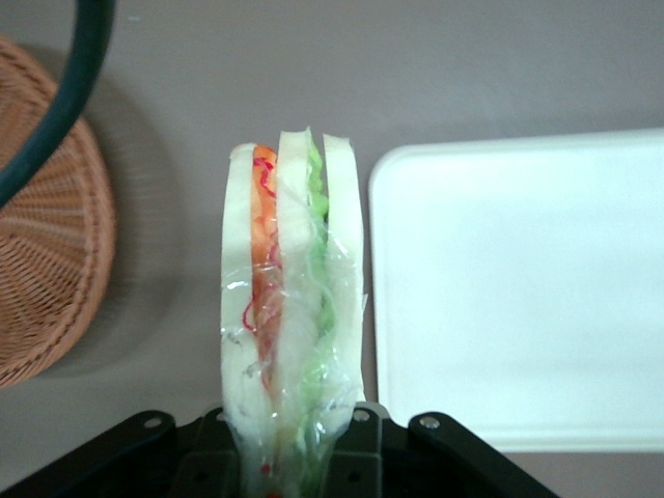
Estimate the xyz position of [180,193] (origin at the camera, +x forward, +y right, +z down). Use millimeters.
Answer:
(345, -133, -52)

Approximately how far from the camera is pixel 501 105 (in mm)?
319

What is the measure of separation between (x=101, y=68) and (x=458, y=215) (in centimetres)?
32.1

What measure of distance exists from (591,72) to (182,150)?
335 millimetres

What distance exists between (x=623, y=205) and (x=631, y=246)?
0.034m

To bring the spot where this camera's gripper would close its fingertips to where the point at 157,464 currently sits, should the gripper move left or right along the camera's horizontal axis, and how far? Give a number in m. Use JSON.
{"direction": "left", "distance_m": 0.034}

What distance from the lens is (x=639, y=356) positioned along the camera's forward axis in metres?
0.340

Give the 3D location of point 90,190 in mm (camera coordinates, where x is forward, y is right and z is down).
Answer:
(293, -179, -47)

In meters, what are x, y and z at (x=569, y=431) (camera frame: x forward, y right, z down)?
(0.352, 0.206, 0.156)

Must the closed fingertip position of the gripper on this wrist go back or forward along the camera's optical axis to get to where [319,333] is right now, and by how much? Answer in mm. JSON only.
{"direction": "back", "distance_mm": 54}

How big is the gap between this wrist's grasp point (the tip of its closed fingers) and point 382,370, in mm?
202

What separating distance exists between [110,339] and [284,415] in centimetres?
33.3

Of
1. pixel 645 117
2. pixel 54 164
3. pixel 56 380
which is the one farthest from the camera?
pixel 56 380

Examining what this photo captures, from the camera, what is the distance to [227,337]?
0.361 ft

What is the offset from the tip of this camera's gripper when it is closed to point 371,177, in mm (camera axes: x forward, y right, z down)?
(165, 42, -115)

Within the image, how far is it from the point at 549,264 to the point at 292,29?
28.4 centimetres

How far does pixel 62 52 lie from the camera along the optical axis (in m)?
0.333

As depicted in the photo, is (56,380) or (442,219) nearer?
(442,219)

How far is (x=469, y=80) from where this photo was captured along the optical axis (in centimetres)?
31.8

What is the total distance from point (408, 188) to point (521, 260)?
11.2 cm

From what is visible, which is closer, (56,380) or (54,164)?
(54,164)

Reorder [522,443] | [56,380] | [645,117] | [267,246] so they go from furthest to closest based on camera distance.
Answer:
[56,380] → [522,443] → [645,117] → [267,246]

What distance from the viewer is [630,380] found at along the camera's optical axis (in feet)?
1.126

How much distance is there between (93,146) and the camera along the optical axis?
0.944 feet

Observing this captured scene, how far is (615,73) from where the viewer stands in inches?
12.22

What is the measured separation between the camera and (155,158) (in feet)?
1.121
